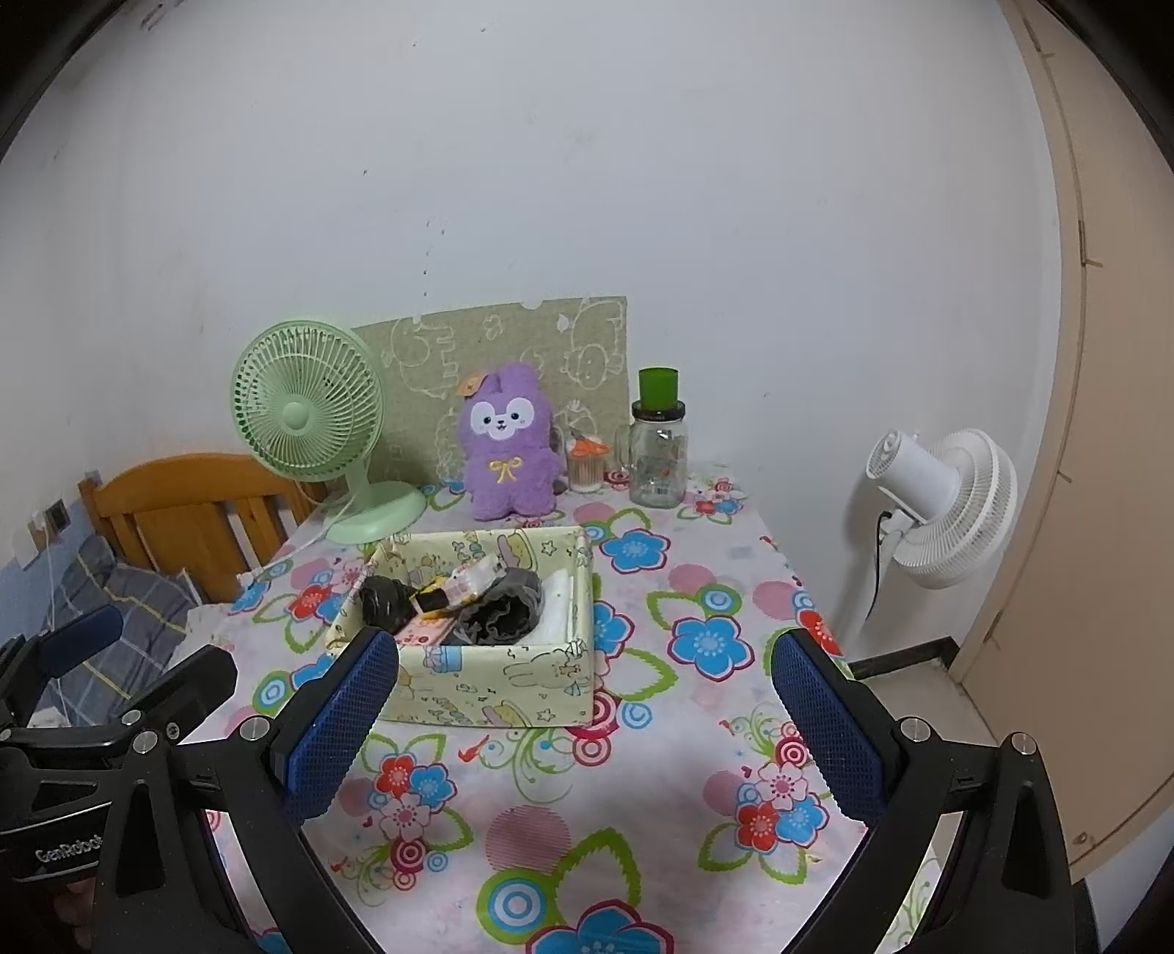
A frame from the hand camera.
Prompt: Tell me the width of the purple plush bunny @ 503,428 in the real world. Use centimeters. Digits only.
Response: 12.2

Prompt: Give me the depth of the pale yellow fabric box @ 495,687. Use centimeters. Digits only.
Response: 29.2

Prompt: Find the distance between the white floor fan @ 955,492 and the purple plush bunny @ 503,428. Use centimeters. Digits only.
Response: 71.6

